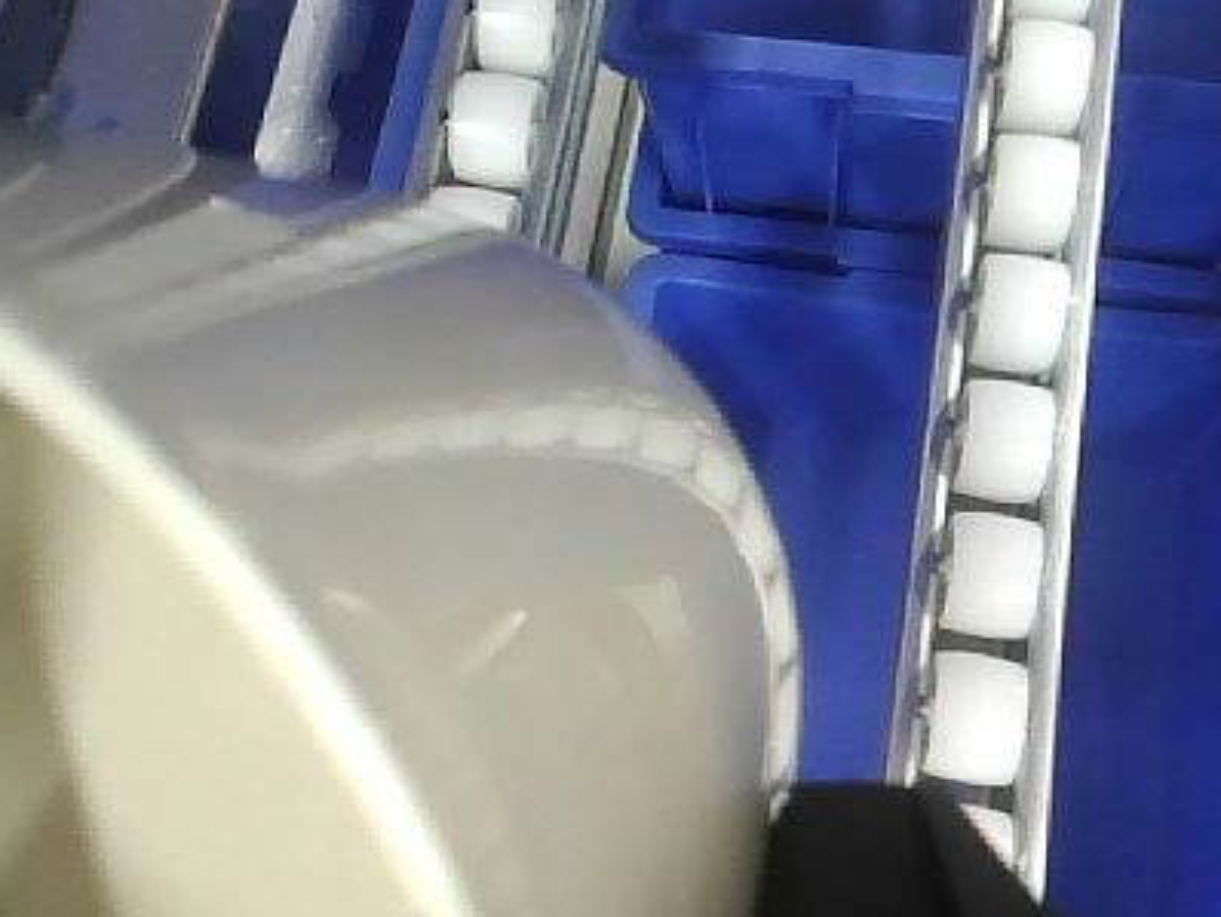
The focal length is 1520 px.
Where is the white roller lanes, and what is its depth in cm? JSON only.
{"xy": [1013, 348], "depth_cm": 38.3}
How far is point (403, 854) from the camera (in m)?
0.07
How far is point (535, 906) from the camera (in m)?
0.07
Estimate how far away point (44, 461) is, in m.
0.15
